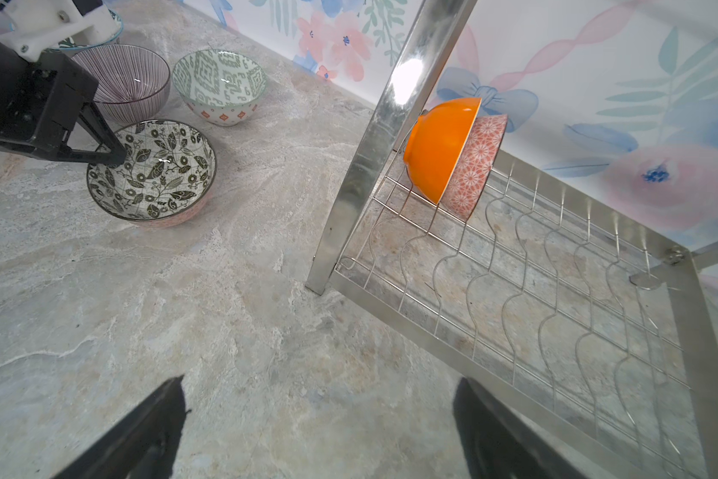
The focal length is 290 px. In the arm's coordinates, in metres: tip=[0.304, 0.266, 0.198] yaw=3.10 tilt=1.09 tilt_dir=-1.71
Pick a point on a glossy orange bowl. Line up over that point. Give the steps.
Glossy orange bowl: at (438, 151)
Spot straight below the gripper: (277, 426)
Offset right in the picture ~ 0.142 m
Offset up in the picture ~ 0.221 m
Picture right, in the arm's axes = (cos(yaw), sin(yaw)) = (cos(3.10), sin(3.10)) = (-0.999, 0.042)
Picture up, in the arm's axes = (-sin(yaw), cos(yaw)) = (-0.042, -0.999)
Move = offset right * picture right + offset up * picture up = 0.142 * (-0.999, 0.042) + 0.221 * (-0.042, -0.999) = (-0.151, -0.215) m
Goal = tip + move = (0.304, 0.266) + (-0.151, -0.215) = (0.153, 0.051) m
Distance to move = sqrt((-0.151)**2 + (-0.215)**2) = 0.263 m
Lined up before moving (within 0.02 m)? 0.263 >= 0.02, so no
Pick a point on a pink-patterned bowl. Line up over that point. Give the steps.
Pink-patterned bowl: at (476, 164)
Spot straight below the gripper: (277, 426)
Offset right in the picture ~ 0.175 m
Offset up in the picture ~ 0.201 m
Picture right, in the arm's axes = (cos(yaw), sin(yaw)) = (cos(3.10), sin(3.10)) = (-0.999, 0.042)
Picture up, in the arm's axes = (-sin(yaw), cos(yaw)) = (-0.042, -0.999)
Move = offset right * picture right + offset up * picture up = 0.175 * (-0.999, 0.042) + 0.201 * (-0.042, -0.999) = (-0.183, -0.193) m
Goal = tip + move = (0.304, 0.266) + (-0.183, -0.193) = (0.121, 0.073) m
Distance to move = sqrt((-0.183)**2 + (-0.193)**2) = 0.266 m
Lined up before moving (within 0.02 m)? 0.266 >= 0.02, so no
